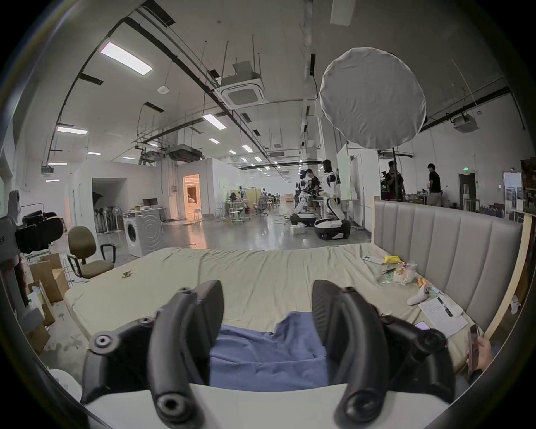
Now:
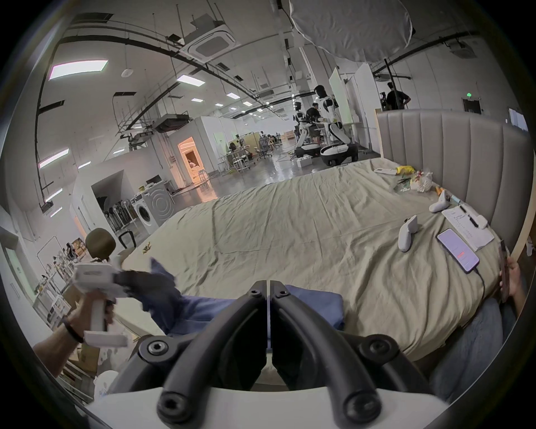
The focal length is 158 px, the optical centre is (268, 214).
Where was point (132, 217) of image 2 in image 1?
[118, 227]
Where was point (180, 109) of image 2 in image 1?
[196, 144]
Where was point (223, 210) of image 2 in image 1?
[210, 265]
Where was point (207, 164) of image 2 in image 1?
[205, 205]
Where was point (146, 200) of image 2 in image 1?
[137, 221]
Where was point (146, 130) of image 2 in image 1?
[160, 151]
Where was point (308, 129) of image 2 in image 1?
[308, 198]
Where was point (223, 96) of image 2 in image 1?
[238, 146]
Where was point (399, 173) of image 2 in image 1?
[385, 263]
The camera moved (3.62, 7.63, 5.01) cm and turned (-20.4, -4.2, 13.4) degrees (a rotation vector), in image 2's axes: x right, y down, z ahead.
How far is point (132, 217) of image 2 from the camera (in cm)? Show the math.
In image 1: (118, 227)
Lens distortion: too large to triangulate
Depth by eye ≈ 513.2 cm
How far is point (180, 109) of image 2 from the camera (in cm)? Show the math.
In image 1: (196, 144)
Lens distortion: too large to triangulate
Depth by eye ≈ 596.7 cm
